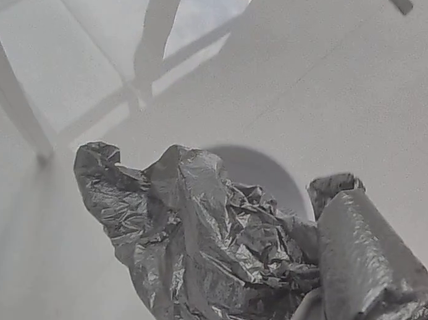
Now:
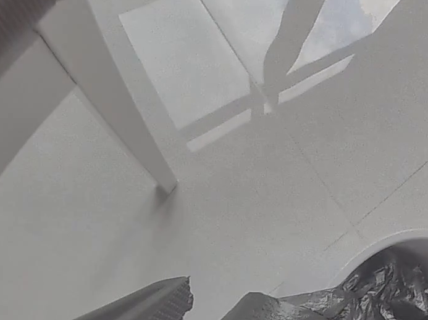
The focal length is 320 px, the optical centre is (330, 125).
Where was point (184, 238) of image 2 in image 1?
[65, 197]
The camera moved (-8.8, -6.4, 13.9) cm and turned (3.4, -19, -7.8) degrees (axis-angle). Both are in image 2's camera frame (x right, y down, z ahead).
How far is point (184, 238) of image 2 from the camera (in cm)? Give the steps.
In image 1: (65, 197)
Lens distortion: too large to triangulate
Depth by eye ≈ 43.1 cm
